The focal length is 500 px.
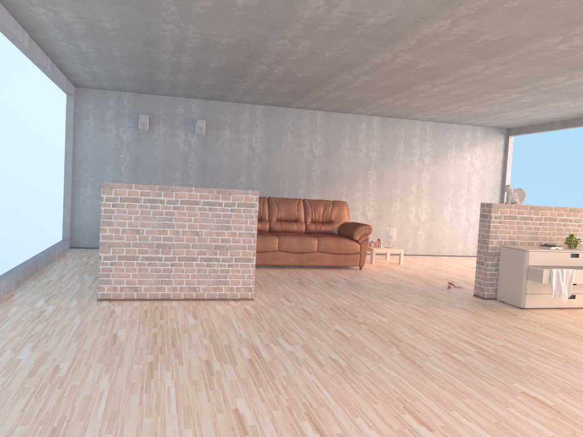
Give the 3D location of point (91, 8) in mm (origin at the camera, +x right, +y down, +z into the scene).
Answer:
(-1631, -1714, 4114)

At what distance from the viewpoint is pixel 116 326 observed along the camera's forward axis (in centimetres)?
375

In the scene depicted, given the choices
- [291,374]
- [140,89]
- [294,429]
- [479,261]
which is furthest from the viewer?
[140,89]

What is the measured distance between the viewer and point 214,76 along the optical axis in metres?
6.42

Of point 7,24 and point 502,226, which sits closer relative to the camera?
point 7,24

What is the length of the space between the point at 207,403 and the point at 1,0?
3628 millimetres

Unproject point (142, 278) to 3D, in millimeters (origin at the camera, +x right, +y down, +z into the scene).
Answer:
(-1358, 546, 4588)

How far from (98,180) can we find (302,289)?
13.5 feet

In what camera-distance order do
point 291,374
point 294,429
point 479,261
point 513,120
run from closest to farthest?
point 294,429, point 291,374, point 479,261, point 513,120

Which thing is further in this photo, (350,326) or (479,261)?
(479,261)

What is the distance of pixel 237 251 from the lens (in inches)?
189

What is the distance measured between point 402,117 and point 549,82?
3.31 metres

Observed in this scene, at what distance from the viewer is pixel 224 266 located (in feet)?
15.7

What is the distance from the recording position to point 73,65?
6.24 metres

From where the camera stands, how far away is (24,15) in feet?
14.4

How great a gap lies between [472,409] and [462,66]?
3.83m

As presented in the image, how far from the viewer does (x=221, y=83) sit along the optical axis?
6850 millimetres

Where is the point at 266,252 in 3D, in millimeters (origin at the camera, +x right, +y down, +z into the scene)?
(-335, 466, 6831)

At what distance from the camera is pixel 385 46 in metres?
4.74

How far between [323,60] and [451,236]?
533 centimetres

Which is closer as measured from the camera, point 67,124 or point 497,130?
point 67,124

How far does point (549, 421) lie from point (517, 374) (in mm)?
692

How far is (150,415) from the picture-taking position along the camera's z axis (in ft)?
7.69
